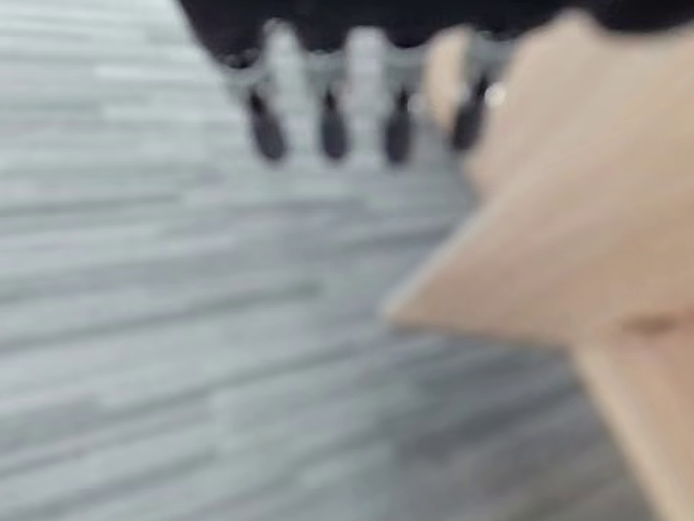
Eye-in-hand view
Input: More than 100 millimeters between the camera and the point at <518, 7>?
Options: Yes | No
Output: No
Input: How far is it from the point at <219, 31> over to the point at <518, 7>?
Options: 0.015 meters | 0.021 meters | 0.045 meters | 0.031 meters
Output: 0.045 meters
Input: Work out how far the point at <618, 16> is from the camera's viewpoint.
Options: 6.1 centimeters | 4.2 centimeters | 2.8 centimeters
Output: 6.1 centimeters
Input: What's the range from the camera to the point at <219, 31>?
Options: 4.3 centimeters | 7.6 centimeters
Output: 7.6 centimeters
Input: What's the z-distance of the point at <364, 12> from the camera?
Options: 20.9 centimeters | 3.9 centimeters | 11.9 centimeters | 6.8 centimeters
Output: 6.8 centimeters
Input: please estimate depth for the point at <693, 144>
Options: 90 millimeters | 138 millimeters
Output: 138 millimeters
